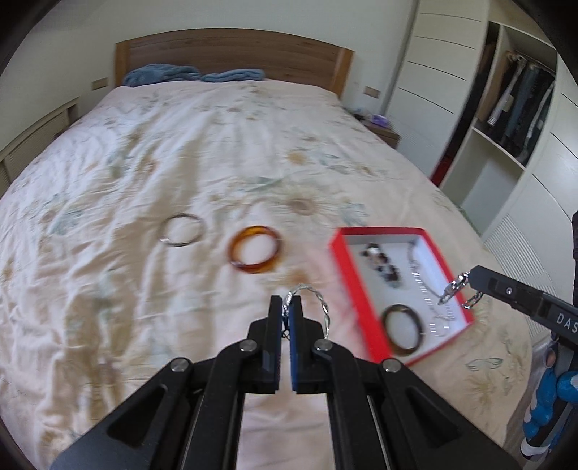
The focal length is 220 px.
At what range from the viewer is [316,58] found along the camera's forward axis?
4.123 feet

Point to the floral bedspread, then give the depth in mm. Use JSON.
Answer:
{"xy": [181, 152], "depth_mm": 418}

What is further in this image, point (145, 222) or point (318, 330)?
point (145, 222)

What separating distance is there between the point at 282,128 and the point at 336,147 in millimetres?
199

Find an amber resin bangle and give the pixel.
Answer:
(255, 248)

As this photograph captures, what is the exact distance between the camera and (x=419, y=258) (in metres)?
0.37

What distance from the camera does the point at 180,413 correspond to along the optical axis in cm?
4.6

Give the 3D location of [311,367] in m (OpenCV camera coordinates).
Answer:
(0.009, 0.045, 0.071)

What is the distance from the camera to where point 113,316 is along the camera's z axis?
19.3 cm

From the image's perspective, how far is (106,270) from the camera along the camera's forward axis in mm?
219

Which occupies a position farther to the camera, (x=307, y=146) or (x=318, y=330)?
(x=307, y=146)

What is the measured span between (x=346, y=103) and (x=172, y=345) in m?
2.11

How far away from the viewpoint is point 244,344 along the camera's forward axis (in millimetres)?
80

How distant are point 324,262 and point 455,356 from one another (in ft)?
0.88

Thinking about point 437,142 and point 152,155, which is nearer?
point 152,155

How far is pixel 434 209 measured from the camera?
0.48 meters

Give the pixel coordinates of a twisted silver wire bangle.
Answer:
[313,304]

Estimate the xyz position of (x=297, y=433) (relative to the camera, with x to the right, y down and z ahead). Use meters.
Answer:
(0.011, 0.185, 0.157)

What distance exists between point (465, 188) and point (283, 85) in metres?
1.63

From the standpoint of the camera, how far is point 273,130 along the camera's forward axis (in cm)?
64.9
